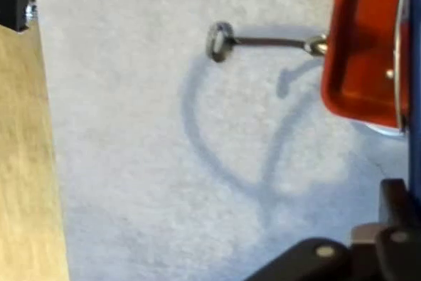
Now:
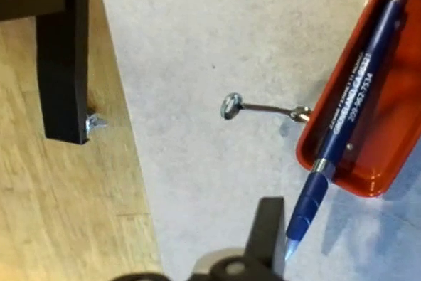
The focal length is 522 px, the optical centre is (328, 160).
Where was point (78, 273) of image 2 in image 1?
[1, 176]
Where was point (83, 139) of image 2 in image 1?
[21, 27]
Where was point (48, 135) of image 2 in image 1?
out of view
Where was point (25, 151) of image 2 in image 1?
out of view
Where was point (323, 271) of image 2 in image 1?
[262, 211]
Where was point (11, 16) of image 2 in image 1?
out of view
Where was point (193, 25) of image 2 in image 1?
out of view
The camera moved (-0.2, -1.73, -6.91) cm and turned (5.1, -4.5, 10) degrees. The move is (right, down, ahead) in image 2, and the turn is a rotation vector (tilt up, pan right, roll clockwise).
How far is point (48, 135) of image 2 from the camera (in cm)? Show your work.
Same point in image 1: out of view, so can't triangulate
Depth ≈ 103.6 cm
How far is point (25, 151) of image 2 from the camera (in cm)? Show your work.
Same point in image 1: out of view, so can't triangulate
Depth ≈ 120.1 cm
